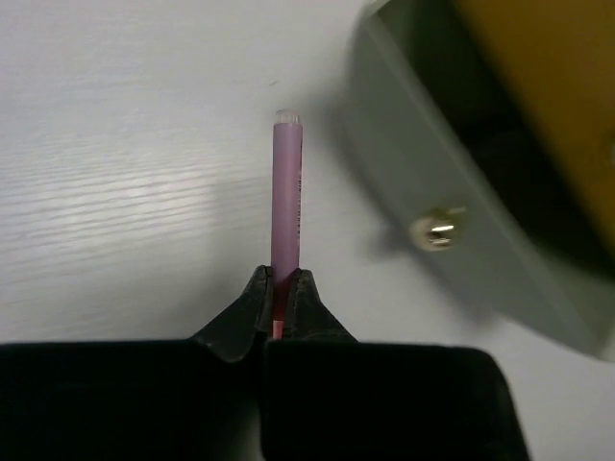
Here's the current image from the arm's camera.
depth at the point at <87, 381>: 3.2 centimetres
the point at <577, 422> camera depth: 33.1 centimetres
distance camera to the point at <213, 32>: 22.4 centimetres
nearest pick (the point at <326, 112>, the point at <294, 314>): the point at <294, 314>
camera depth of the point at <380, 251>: 26.2 centimetres
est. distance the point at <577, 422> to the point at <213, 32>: 42.7 centimetres
